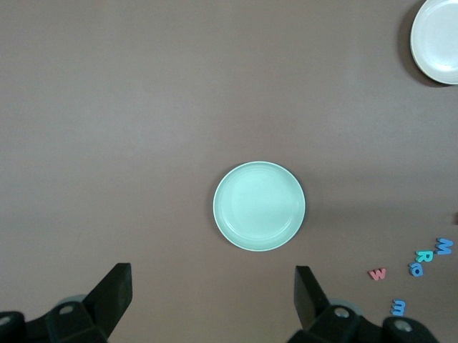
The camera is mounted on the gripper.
Let's figure out how wide the pale mint-green plate located at x=260, y=199 is. In inches, please.
=> 7.9in
Give the depth of the pale mint-green plate located at x=260, y=199 relative to the camera. In inches, please.
=> 24.5in
